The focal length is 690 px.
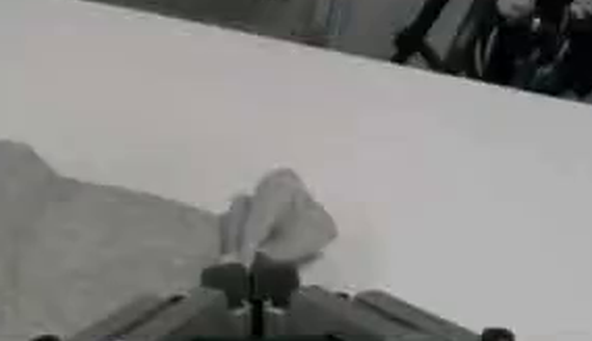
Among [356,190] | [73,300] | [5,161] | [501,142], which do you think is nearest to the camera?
[73,300]

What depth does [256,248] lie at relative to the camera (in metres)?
0.23

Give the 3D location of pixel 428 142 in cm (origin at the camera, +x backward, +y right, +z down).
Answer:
(-31.6, 5.9, -1.3)

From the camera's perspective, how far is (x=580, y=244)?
0.909ft

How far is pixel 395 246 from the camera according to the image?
0.844 ft

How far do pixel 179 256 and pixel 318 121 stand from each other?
0.11 meters

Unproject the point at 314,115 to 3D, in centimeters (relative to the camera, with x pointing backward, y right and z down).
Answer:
(-31.9, 0.8, -2.6)

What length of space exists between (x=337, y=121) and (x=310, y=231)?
92 millimetres

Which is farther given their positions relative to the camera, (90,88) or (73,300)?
(90,88)

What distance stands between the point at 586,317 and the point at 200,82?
0.19 meters

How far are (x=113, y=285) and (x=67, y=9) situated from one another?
8.04 inches

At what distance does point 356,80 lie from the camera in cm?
35.2

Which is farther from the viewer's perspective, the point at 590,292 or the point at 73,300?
the point at 590,292

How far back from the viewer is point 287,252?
0.23 metres

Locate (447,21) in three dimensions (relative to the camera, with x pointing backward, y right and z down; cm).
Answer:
(-110.9, 23.8, -23.7)

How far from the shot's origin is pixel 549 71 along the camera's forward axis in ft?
2.83

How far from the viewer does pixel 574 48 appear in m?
0.86

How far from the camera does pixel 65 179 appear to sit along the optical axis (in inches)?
9.90

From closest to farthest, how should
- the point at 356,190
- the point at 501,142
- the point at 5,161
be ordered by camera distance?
1. the point at 5,161
2. the point at 356,190
3. the point at 501,142

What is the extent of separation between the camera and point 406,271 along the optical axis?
9.77 inches

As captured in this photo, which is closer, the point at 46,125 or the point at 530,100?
the point at 46,125

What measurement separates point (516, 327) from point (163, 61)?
202 mm

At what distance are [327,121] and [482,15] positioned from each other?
0.55 m
